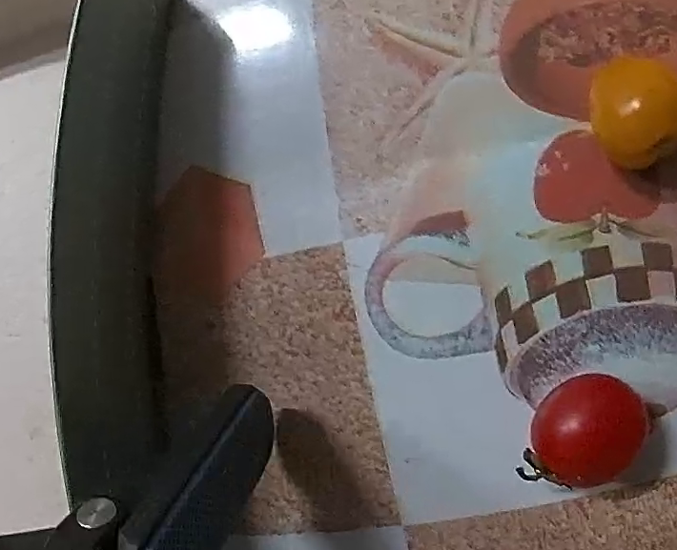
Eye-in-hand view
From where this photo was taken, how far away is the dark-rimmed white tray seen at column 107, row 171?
12.2 centimetres
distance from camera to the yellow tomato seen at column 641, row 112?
9.3 centimetres
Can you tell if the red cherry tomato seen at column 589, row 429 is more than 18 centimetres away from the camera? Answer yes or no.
no
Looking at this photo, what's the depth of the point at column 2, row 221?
15.5 centimetres
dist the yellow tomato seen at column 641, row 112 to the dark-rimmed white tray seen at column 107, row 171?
11.0 centimetres
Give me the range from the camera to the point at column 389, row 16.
12.5 centimetres
